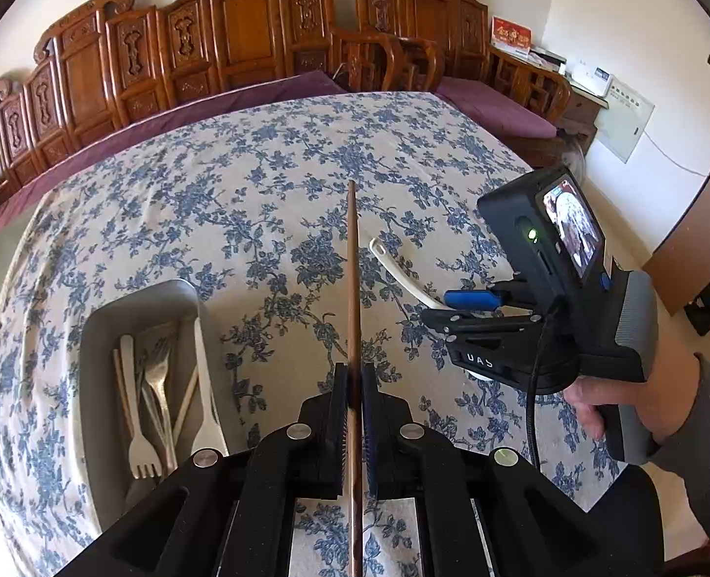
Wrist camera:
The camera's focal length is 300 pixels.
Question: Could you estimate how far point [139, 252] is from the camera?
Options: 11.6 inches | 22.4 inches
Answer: 11.6 inches

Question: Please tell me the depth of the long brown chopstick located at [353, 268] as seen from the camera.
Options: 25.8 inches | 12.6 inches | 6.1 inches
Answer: 6.1 inches

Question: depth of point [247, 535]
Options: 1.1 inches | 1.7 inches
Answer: 1.7 inches

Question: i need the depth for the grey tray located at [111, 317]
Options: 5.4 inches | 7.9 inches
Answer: 7.9 inches

